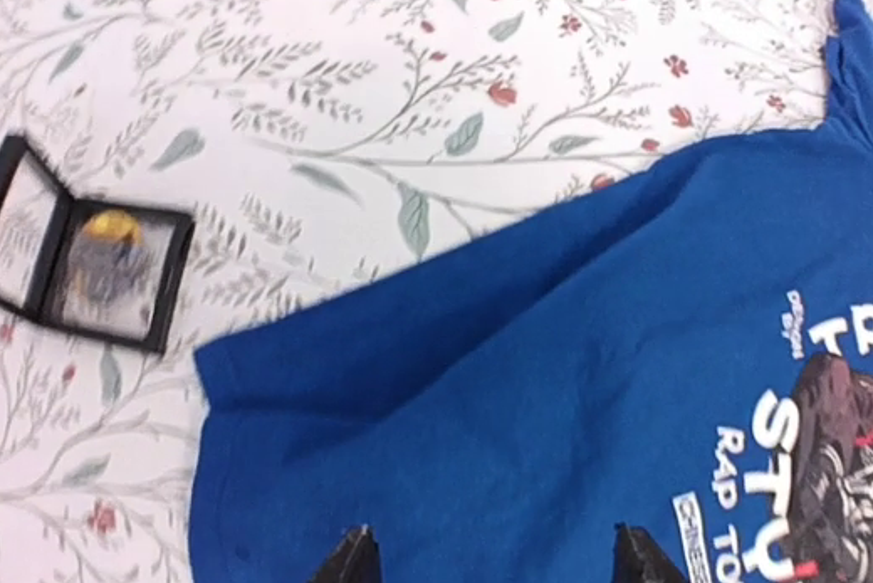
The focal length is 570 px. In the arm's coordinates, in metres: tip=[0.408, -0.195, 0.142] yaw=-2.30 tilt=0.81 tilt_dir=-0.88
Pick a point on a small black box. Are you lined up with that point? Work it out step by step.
Small black box: at (84, 266)
Going straight down, the gripper lands at: (443, 503)
Error right in the image: about -0.173 m
Error up in the image: about 0.090 m
Image right, in the arm's axes = (cos(yaw), sin(yaw)) = (cos(-2.30), sin(-2.30)) = (-0.666, -0.746)
Image up, in the arm's axes = (-sin(yaw), cos(yaw)) = (0.746, -0.666)
Move = error right * image right + error up * image up = -0.173 * (-0.666, -0.746) + 0.090 * (0.746, -0.666) = (0.182, 0.069) m
Target = tip + move = (0.408, -0.195) + (0.182, 0.069) = (0.590, -0.126) m
Distance to move = sqrt(0.182^2 + 0.069^2) = 0.195 m
Lined up (within 0.02 m)? 0.195 >= 0.02, so no
